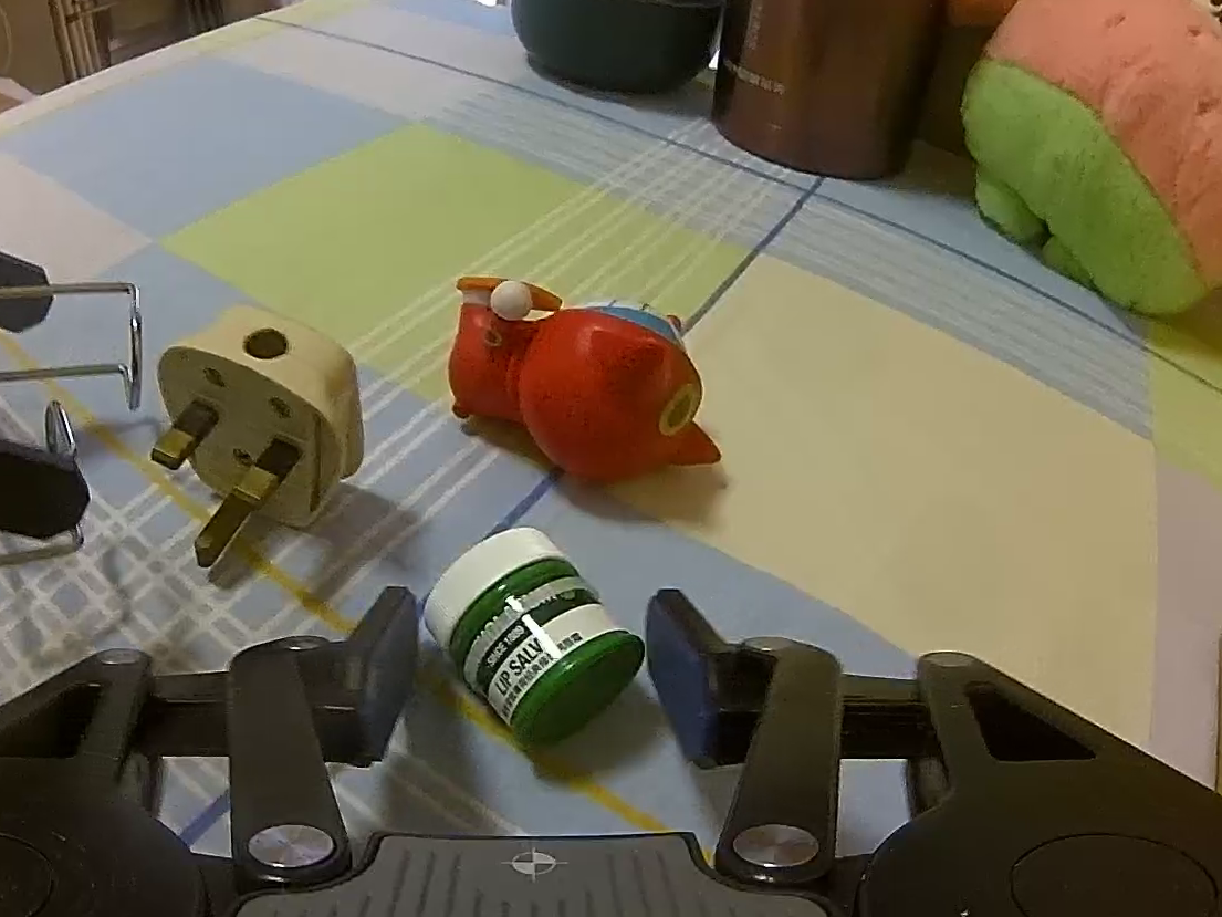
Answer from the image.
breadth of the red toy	4.1cm
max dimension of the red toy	6.4cm
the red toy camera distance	18.3cm
